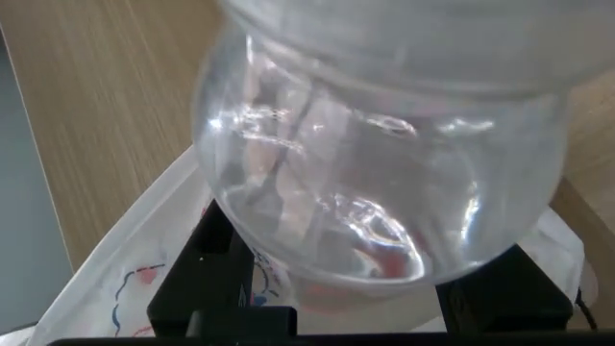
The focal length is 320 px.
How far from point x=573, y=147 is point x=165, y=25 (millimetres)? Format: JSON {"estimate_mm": 437}
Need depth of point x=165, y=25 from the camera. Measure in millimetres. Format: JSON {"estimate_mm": 346}
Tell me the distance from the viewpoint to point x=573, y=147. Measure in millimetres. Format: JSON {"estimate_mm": 293}
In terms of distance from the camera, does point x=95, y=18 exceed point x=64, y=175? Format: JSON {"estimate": true}
